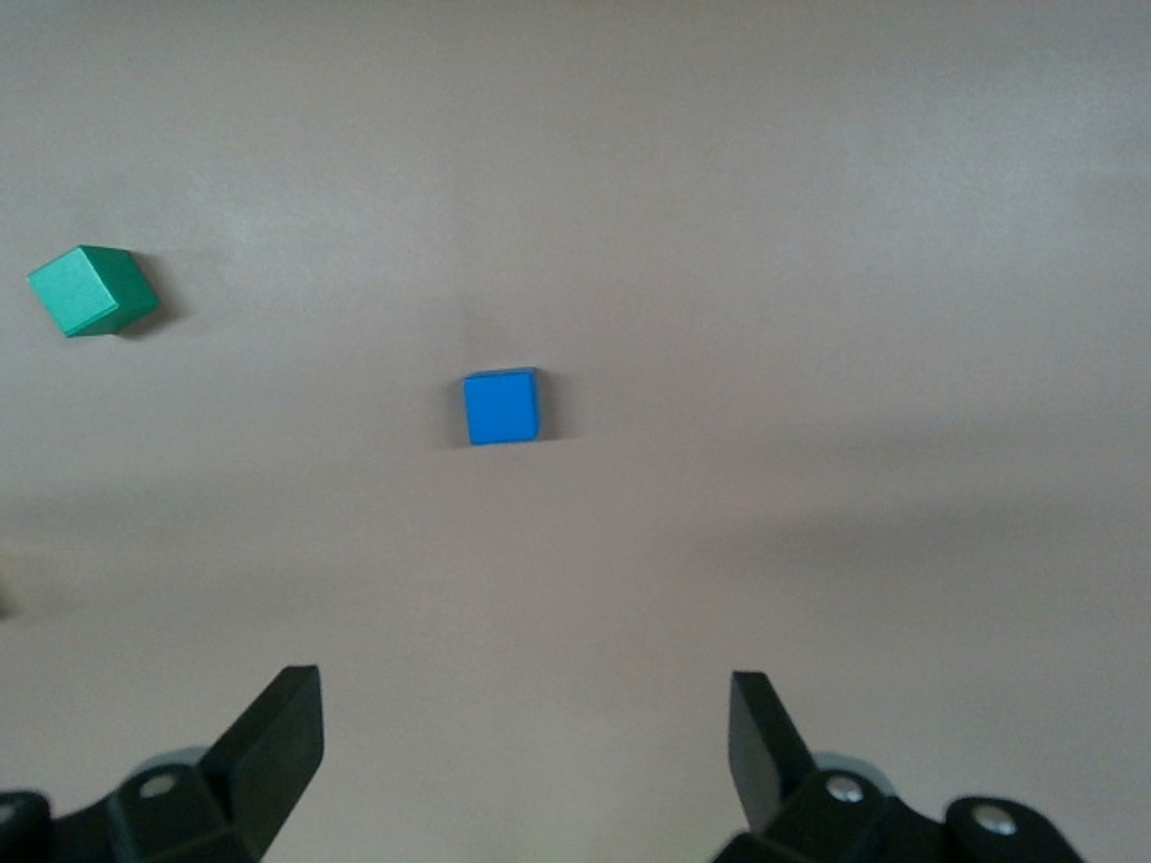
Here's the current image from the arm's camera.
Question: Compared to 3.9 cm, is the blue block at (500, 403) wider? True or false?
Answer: true

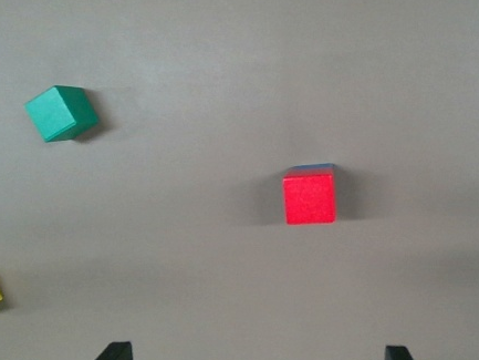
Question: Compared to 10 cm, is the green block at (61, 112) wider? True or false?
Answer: false

